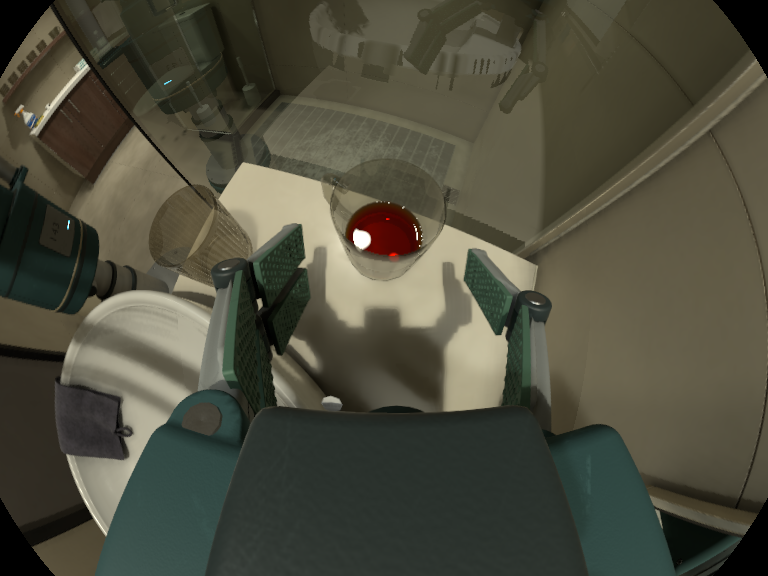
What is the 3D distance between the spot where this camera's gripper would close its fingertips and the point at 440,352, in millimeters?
130

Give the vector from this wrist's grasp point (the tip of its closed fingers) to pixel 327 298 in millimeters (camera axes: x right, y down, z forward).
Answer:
(-60, 21, 93)

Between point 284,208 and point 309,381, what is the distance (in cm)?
19.8

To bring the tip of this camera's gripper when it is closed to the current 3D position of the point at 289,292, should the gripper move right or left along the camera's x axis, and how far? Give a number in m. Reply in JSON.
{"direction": "left", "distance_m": 0.061}

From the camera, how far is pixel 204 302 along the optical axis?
0.846 feet

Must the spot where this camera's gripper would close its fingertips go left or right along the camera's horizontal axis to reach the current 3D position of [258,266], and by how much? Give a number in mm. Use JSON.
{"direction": "left", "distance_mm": 62}

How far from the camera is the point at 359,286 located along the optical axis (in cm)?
27.4

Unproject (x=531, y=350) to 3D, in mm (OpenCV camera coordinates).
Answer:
(57, 24, 89)

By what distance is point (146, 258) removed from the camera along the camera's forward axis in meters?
1.049

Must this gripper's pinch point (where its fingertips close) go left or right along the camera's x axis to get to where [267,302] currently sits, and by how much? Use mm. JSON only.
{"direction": "left", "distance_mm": 61}

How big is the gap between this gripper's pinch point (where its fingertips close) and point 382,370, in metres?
0.123

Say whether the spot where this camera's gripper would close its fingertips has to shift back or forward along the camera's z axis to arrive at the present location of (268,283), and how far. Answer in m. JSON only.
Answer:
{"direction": "back", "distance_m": 0.049}

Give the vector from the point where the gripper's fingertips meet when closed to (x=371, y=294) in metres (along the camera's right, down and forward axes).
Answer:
(-0.014, 0.017, 0.097)

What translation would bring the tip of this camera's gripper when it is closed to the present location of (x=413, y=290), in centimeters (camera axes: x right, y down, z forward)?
(3.0, 1.3, 10.1)

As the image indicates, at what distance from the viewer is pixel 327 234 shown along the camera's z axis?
0.934ft

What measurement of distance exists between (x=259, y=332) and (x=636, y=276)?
0.817 ft

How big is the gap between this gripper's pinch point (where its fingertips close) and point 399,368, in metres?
0.124

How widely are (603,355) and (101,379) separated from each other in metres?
0.571

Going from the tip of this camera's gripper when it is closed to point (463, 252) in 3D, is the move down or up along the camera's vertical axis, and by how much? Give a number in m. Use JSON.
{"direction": "up", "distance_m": 0.030}

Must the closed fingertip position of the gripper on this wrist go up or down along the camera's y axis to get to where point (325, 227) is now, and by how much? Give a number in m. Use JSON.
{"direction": "up", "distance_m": 0.058}
